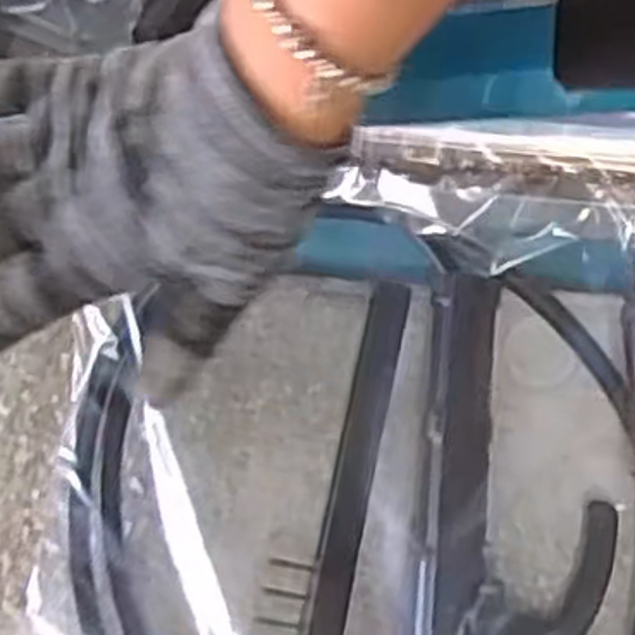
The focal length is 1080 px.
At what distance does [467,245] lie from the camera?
0.416 meters

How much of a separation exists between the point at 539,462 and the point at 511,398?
0.027 meters

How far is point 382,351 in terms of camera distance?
42.7cm

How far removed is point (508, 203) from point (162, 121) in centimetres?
16.0

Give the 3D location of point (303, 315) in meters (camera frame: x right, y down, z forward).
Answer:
(-0.005, -0.001, 0.453)

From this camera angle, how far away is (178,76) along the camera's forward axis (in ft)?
1.068

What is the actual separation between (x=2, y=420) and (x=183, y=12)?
0.213 meters

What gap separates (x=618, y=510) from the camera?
409 millimetres

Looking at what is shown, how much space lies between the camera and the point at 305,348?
1.469ft

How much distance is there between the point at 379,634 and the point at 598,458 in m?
0.105

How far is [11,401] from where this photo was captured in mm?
457

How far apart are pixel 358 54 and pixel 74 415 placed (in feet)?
0.664

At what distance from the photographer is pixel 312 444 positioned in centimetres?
43.6

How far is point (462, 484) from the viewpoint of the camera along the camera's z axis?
15.39 inches

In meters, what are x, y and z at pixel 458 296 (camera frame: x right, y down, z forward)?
(0.054, -0.008, 0.408)

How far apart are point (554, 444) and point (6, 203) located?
8.67 inches

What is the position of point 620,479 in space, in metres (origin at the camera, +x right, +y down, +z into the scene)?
(0.117, 0.062, 0.411)

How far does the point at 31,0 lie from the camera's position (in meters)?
0.526
